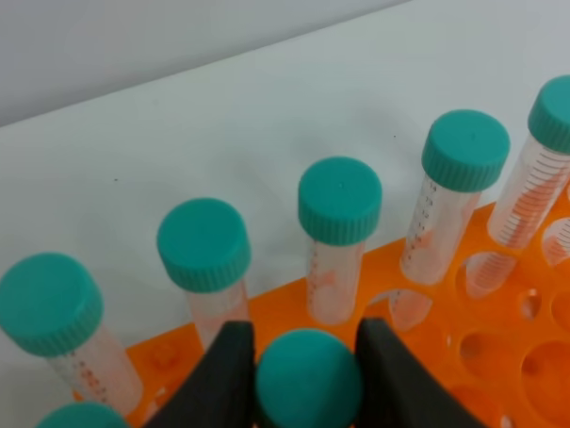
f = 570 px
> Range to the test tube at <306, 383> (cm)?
I'd say 10.2 cm.
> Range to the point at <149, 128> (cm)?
I'd say 32.1 cm.
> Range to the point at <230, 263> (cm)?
I'd say 13.4 cm.
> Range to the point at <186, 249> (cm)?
I'd say 13.4 cm.
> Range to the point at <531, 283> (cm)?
I'd say 21.3 cm.
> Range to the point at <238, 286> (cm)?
I'd say 14.8 cm.
